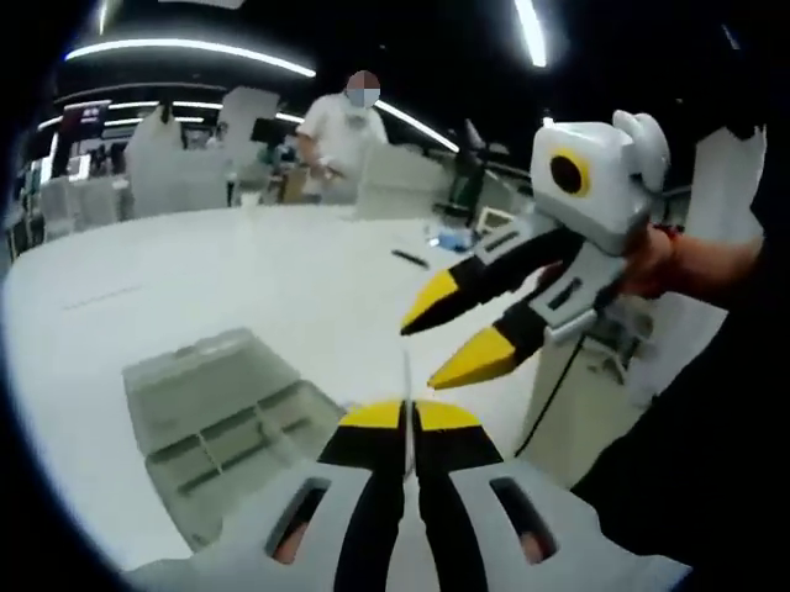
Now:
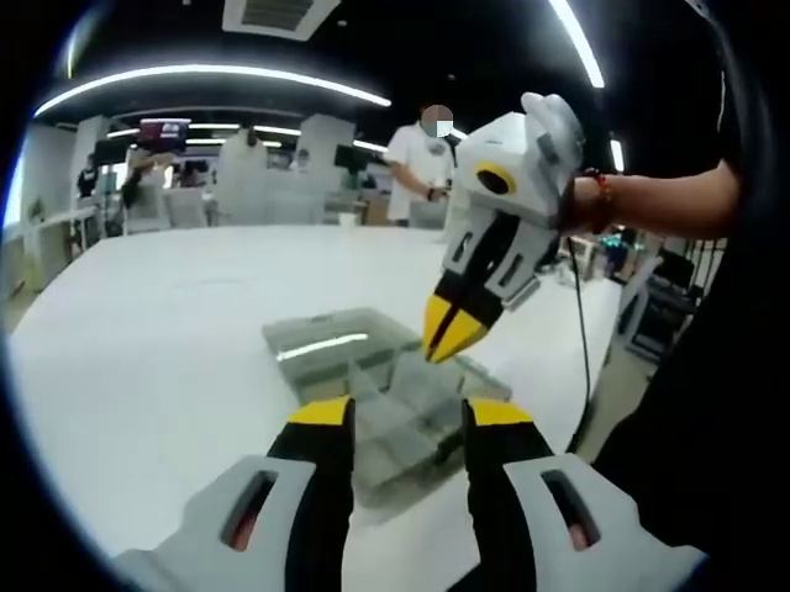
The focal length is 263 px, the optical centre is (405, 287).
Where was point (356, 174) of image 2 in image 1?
[273, 148]
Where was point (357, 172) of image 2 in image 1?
[275, 145]
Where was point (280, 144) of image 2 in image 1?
[202, 119]
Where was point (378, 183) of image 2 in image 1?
[298, 155]
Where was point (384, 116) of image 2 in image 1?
[308, 87]
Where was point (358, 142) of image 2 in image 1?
[280, 114]
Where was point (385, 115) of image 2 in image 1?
[309, 85]
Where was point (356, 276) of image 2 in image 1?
[243, 275]
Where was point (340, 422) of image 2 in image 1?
on the gripper
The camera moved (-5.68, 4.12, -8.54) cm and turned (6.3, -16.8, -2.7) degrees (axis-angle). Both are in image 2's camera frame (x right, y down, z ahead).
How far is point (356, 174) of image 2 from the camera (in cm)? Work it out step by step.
Match in image 1: (273, 148)
Lens distortion: too large to triangulate
Depth by eye ≈ 383.2 cm
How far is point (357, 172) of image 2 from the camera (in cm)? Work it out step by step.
Match in image 1: (275, 145)
Lens distortion: too large to triangulate
Depth by eye ≈ 381.2 cm
